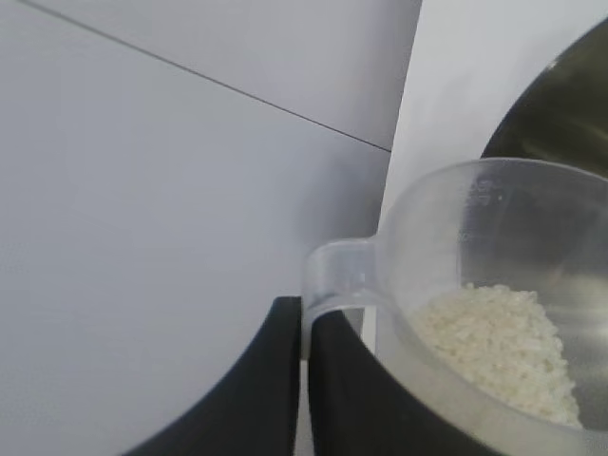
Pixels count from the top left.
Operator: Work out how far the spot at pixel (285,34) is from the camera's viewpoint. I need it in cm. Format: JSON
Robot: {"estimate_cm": 48.8}
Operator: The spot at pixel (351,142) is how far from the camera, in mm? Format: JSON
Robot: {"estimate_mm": 534}
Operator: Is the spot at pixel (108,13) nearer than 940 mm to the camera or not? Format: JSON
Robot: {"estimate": true}
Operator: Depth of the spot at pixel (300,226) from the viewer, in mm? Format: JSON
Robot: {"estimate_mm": 503}
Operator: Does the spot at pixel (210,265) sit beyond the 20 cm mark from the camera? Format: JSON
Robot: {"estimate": true}
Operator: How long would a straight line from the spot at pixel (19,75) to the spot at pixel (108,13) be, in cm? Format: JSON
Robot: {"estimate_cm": 8.4}
